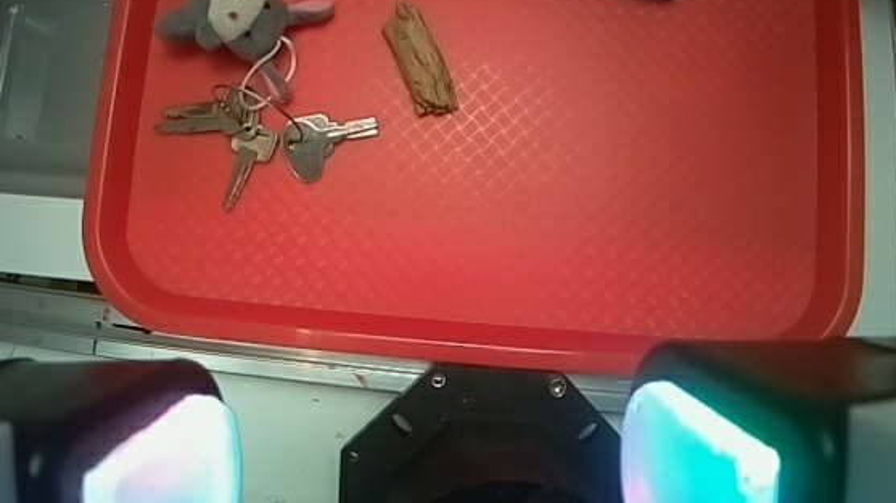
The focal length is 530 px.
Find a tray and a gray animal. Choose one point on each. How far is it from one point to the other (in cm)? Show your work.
Tray: at (642, 177), depth ≈ 29.4 cm
Gray animal: at (229, 10), depth ≈ 26.6 cm
Difference in the image plane ≈ 23.7 cm
Depth difference = 29.4 - 26.6 = 2.8 cm
Total distance = √(difference in the image plane² + depth difference²) = √(23.7² + 2.8²) = 23.9 cm
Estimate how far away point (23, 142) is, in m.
0.323
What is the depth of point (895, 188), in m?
0.296
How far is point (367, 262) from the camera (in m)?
0.290
